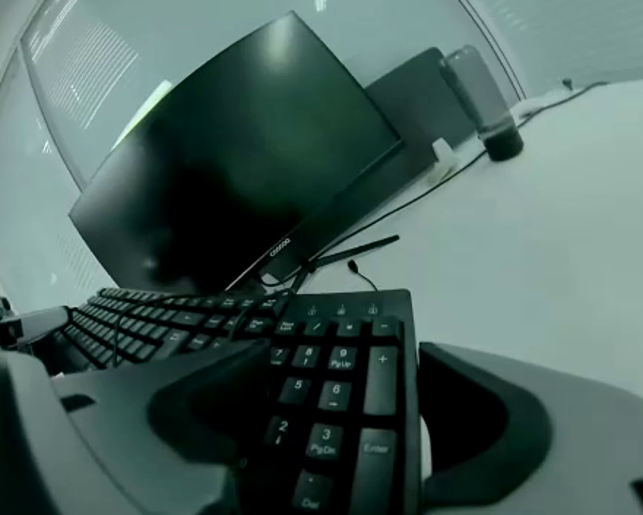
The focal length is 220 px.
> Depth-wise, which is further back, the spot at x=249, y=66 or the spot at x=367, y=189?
the spot at x=367, y=189
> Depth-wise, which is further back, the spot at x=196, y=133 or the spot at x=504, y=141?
the spot at x=196, y=133
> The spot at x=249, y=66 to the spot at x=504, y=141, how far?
0.466 m
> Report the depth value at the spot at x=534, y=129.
0.269 m
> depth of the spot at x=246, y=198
0.361 m
